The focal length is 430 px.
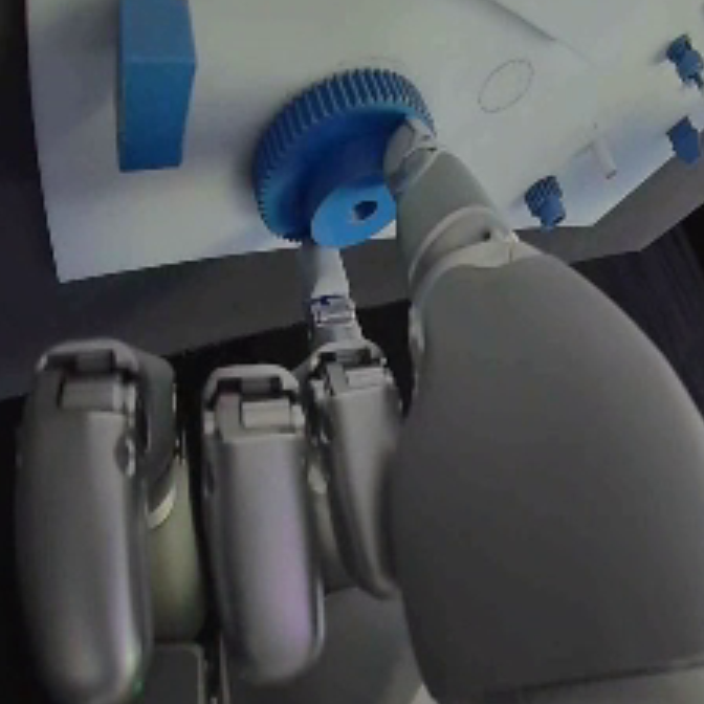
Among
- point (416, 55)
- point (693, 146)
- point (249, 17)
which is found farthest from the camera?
point (693, 146)

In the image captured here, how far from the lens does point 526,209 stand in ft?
0.813

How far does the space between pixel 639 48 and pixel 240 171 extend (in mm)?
170

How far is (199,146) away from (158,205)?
25 mm

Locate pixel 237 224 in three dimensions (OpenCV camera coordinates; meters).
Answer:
(-0.044, -0.038, 0.156)

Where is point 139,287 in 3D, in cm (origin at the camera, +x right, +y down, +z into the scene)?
(-8.8, -2.0, 16.6)

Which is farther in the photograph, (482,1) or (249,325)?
(249,325)

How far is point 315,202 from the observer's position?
12.4cm

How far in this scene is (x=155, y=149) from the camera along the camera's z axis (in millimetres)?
74

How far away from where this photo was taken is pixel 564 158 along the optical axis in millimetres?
205

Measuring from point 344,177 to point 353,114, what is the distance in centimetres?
1.5

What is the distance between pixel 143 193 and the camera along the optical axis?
0.120 meters

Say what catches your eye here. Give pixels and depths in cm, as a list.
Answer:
- blue block [155,64]: 6.1 cm

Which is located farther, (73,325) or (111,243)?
(73,325)

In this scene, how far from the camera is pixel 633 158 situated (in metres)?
0.241

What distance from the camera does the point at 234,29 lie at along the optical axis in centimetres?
8.7

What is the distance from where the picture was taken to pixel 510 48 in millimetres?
122

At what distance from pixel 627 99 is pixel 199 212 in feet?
0.674
